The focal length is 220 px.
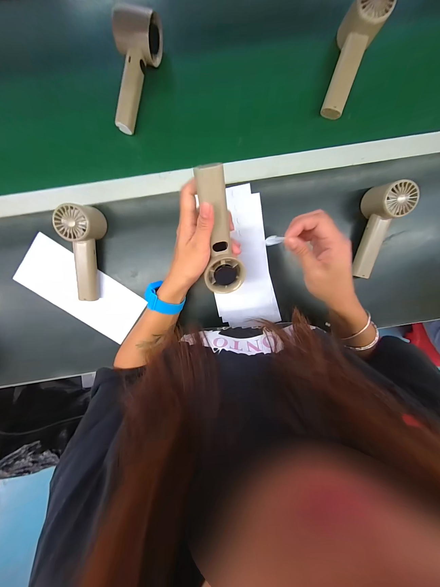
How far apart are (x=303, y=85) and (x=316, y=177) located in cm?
17.1

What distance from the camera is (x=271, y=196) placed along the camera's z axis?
38.2 centimetres

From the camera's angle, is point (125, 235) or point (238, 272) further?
point (125, 235)

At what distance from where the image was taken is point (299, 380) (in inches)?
8.30

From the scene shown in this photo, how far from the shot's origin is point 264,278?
15.99 inches

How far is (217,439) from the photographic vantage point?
0.175 meters

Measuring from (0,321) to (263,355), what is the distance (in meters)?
0.496

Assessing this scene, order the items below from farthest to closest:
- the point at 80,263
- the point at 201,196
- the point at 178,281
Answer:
the point at 80,263 → the point at 178,281 → the point at 201,196

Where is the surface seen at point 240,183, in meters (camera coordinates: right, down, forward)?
(0.036, -0.190, 0.374)

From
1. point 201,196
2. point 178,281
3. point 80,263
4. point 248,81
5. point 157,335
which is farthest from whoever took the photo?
point 248,81

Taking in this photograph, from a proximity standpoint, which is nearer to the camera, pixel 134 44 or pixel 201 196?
pixel 201 196

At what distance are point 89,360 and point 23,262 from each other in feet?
0.704

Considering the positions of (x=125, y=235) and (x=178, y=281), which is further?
(x=125, y=235)

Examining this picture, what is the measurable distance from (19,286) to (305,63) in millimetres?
643

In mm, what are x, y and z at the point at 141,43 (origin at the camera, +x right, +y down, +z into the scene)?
(-115, -366, 317)

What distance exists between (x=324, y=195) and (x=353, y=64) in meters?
0.190

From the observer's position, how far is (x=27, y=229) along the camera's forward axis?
37.0cm

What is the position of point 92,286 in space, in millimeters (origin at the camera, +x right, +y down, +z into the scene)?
(-223, -13, 379)

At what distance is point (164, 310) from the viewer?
32.0 cm

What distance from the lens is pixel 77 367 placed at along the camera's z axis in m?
0.438

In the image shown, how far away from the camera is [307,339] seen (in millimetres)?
248

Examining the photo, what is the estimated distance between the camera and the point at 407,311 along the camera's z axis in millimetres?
702

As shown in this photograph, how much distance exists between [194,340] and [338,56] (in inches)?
19.52
